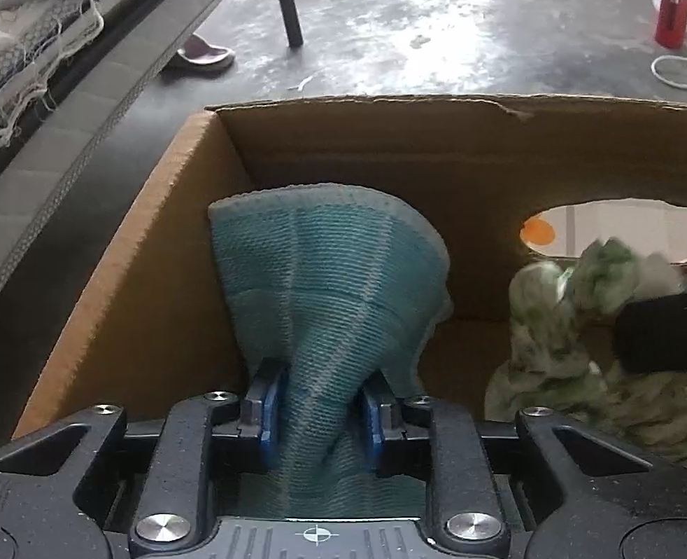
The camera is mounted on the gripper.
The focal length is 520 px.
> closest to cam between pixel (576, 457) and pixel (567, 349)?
pixel (576, 457)
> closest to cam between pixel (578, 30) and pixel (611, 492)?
pixel (611, 492)
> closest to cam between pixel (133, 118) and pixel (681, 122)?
pixel (681, 122)
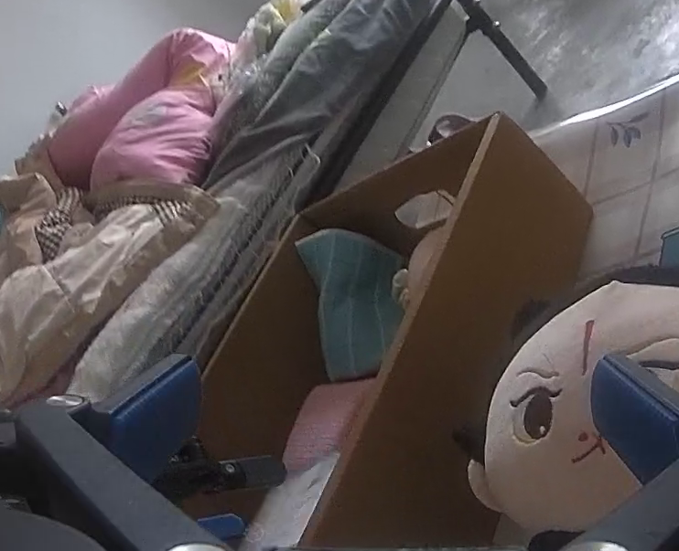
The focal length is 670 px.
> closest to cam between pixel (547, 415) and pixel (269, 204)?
pixel (547, 415)
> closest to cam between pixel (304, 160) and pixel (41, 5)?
pixel (304, 160)
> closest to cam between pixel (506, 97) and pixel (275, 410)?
pixel (275, 410)
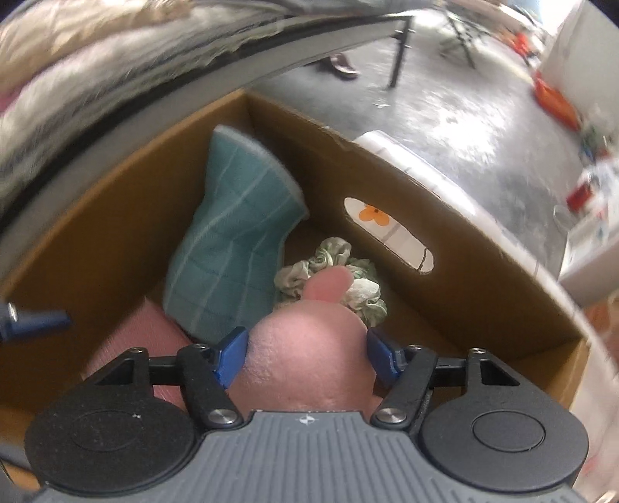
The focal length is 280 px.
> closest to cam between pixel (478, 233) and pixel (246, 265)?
pixel (478, 233)
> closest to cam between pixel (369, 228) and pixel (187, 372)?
pixel (187, 372)
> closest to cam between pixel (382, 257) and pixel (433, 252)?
pixel (433, 252)
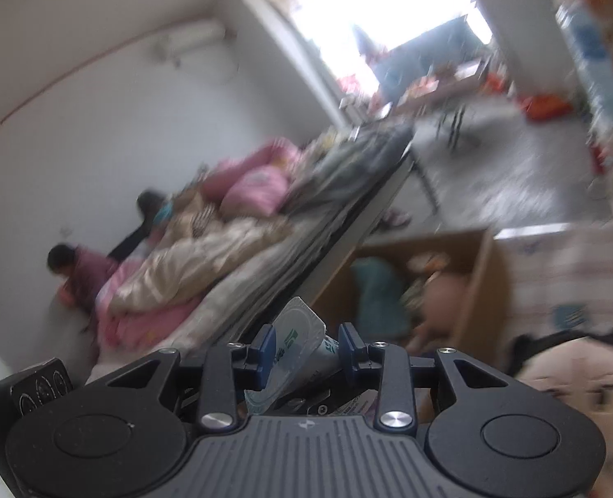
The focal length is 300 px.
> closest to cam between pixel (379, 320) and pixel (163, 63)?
pixel (379, 320)
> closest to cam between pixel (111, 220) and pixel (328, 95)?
pixel (111, 220)
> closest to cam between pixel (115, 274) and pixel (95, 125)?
pixel (115, 274)
